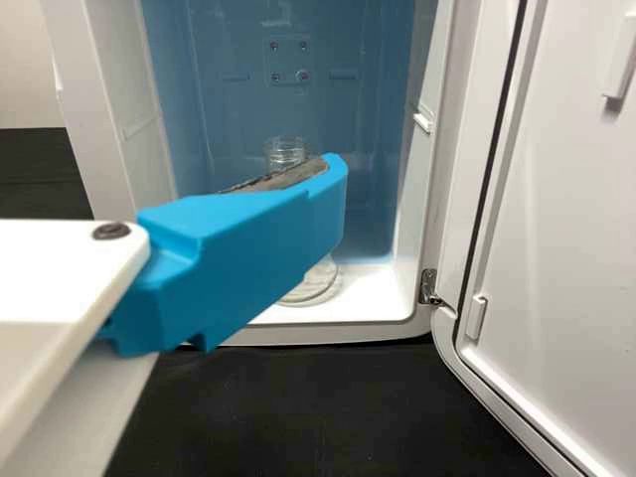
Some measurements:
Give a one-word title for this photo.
Reaching

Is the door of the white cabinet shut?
No, the door is standing open on the right.

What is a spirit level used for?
A spirit level is used to check whether a surface is perfectly horizontal or vertical.

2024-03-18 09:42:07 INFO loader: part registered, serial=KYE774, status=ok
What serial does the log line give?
The serial in the log line is KYE774.

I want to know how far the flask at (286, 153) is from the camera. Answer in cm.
31.6 centimeters

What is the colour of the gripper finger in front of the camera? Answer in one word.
Blue

